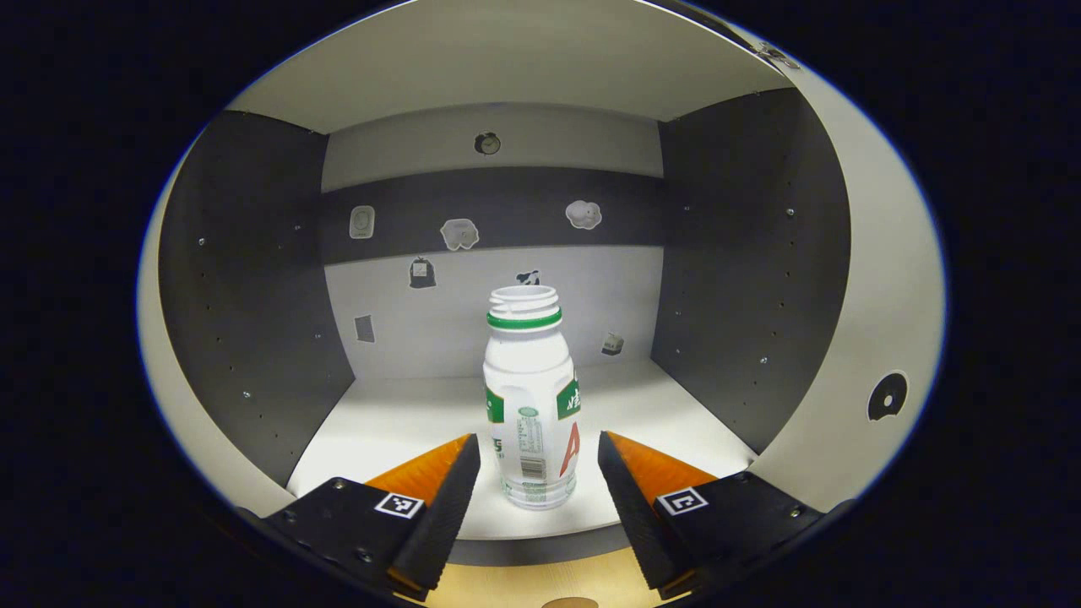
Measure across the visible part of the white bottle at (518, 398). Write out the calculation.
True span ~ 5.2 cm
Edge pixels: (485, 402), (580, 393)
Span in the image = sqrt((580 - 485)**2 + (402 - 393)**2) = 95 px
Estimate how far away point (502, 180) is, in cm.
30.0
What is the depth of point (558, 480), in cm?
15.4
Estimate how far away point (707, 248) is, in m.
0.270
